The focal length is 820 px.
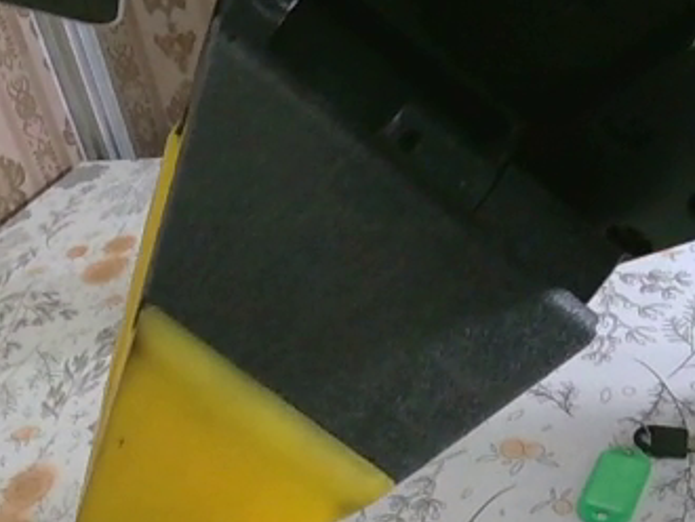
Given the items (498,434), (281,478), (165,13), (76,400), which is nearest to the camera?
(281,478)

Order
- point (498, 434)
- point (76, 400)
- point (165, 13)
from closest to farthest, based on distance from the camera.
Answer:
point (498, 434) → point (76, 400) → point (165, 13)

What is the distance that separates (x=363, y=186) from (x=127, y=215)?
655 millimetres

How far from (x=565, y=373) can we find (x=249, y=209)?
0.373 metres

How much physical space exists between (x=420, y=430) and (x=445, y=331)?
0.012 m

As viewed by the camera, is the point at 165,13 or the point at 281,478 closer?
the point at 281,478

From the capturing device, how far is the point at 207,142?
0.092 meters

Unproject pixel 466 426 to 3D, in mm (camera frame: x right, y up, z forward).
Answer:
(14, -19, 95)

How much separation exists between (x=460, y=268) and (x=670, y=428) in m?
0.326

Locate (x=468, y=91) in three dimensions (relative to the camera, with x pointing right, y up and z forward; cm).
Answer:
(1.5, 2.1, 10.8)

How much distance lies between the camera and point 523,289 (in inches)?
3.91

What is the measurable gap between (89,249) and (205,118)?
0.614 metres

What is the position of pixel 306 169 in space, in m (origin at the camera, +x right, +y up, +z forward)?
(-0.005, 0.010, 0.095)

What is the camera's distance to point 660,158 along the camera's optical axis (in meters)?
0.100

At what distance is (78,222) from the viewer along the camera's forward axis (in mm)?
731

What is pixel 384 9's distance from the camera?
104 millimetres

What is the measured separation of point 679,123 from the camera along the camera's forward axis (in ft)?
0.310

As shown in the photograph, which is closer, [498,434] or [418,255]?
[418,255]

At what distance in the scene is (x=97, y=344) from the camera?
542 mm

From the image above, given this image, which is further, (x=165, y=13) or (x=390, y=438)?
(x=165, y=13)

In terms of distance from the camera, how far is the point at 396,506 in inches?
14.71

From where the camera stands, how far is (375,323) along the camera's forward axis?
0.094 meters
